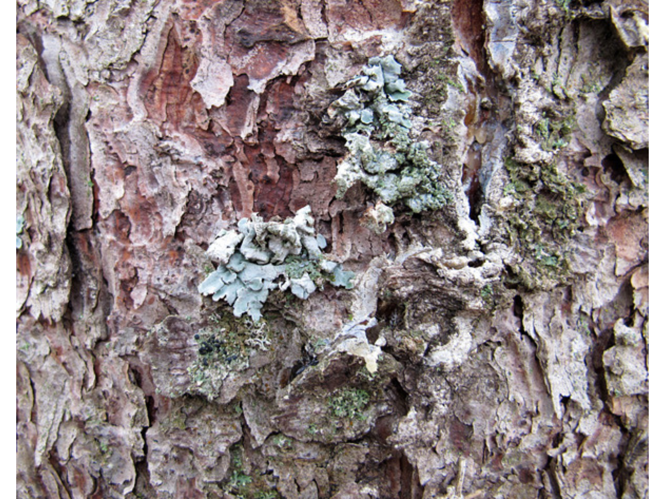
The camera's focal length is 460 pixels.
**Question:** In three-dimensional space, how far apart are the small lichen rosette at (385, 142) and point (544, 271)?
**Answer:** 2.7in

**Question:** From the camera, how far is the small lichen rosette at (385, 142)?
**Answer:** 6.0in

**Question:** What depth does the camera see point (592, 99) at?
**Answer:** 6.2in

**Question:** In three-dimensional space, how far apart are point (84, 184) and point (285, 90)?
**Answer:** 3.0in

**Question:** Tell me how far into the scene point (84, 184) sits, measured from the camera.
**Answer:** 6.2in

